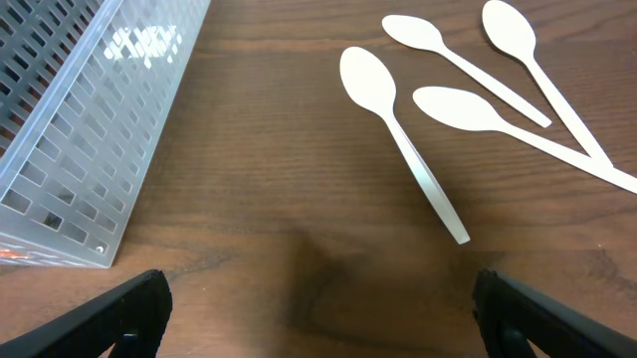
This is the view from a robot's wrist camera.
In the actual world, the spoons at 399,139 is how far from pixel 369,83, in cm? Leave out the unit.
6.0
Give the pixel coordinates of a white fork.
not in view
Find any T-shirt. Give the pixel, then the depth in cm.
no T-shirt visible
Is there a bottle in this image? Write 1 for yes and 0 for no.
0
